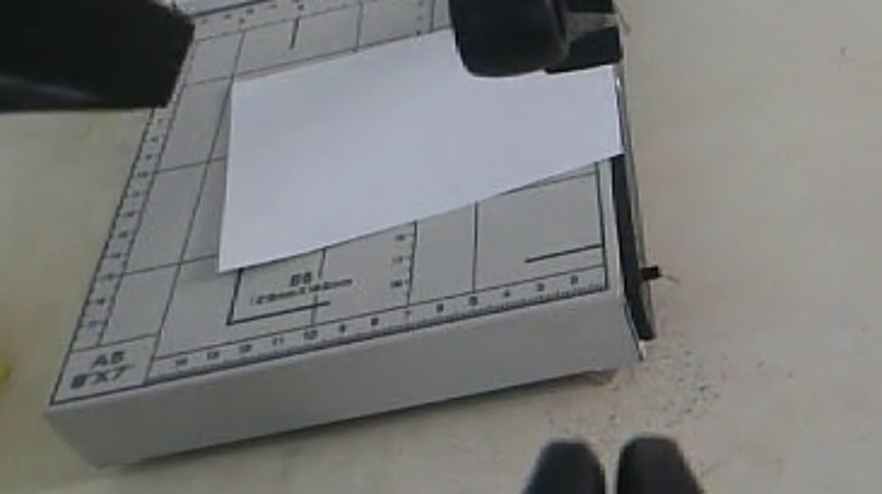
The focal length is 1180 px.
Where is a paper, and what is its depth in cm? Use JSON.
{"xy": [374, 138], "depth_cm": 40.8}
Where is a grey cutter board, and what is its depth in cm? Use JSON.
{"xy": [504, 292], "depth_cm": 34.1}
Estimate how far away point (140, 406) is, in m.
0.35
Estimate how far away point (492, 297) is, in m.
0.34
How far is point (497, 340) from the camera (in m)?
0.34
